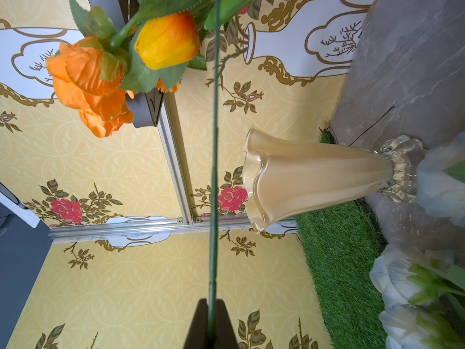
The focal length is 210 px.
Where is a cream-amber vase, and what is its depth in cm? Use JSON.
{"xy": [298, 177], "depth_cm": 26.7}
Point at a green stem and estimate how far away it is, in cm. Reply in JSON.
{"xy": [117, 39], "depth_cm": 17.4}
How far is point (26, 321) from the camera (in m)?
0.697
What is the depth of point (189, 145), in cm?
58.6
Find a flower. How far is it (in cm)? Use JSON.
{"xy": [167, 44], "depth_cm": 13.8}
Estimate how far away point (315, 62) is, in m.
0.439
